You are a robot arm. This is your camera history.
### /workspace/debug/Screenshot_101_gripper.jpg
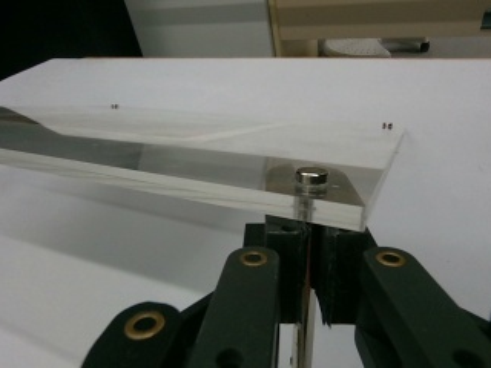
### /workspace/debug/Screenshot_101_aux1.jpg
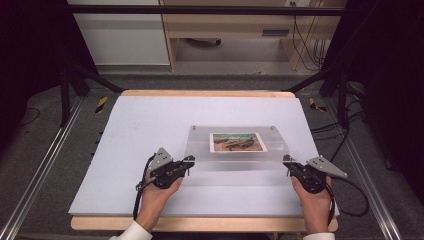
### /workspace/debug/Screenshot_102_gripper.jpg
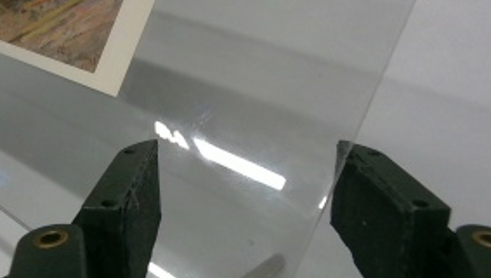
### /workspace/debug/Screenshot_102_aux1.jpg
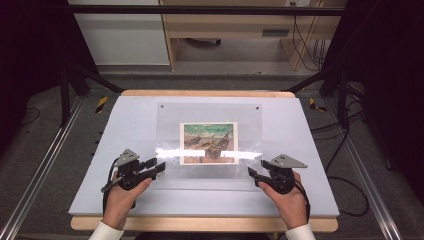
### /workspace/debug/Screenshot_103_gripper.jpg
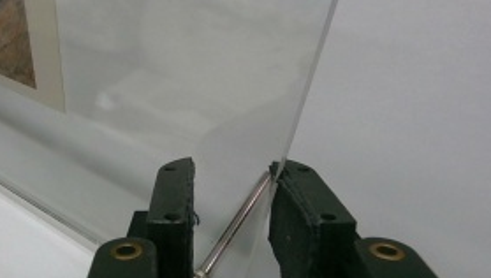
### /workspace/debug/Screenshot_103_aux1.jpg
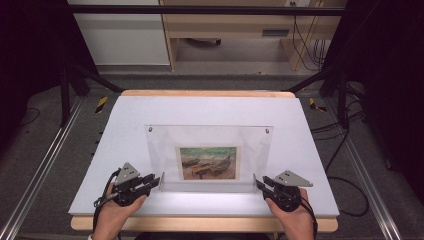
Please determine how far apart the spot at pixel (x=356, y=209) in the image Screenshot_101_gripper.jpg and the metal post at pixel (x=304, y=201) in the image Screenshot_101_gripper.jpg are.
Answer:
1.2 centimetres
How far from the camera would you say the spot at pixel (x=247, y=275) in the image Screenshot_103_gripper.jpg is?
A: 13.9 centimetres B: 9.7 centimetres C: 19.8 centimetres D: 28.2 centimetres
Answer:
A
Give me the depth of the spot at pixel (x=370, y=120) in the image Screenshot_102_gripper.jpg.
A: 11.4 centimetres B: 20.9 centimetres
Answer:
B
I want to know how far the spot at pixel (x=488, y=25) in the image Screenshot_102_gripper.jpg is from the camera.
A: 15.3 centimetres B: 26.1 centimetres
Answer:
B
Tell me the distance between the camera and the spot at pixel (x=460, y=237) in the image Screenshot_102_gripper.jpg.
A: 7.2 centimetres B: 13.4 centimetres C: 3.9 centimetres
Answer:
A
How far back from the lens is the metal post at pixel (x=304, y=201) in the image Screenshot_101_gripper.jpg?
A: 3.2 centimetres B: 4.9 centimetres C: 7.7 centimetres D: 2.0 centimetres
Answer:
C
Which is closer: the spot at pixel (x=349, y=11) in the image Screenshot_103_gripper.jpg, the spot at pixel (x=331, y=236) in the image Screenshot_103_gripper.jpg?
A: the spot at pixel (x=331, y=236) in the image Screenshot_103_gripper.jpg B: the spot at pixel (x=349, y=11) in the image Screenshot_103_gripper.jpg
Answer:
A
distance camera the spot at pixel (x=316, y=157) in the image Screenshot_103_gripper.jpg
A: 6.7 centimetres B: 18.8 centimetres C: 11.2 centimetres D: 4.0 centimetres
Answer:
B
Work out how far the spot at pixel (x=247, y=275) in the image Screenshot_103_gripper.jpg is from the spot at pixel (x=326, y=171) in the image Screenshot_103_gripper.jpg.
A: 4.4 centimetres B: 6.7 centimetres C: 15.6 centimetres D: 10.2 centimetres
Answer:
B
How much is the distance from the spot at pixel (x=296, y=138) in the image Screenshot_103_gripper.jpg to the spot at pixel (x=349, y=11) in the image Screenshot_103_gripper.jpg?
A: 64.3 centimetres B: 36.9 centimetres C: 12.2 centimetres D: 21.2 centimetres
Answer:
C
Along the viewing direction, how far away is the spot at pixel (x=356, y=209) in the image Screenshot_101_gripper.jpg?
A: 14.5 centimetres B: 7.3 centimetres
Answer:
B
